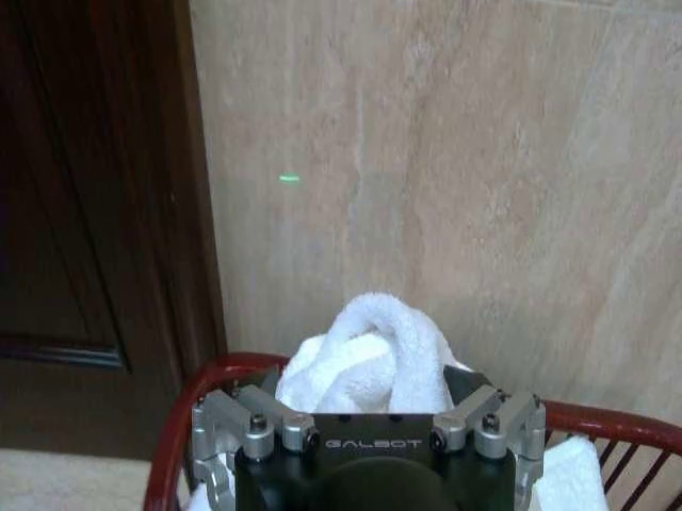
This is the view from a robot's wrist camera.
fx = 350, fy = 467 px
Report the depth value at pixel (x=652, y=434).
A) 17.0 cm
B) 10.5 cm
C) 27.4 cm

C) 27.4 cm

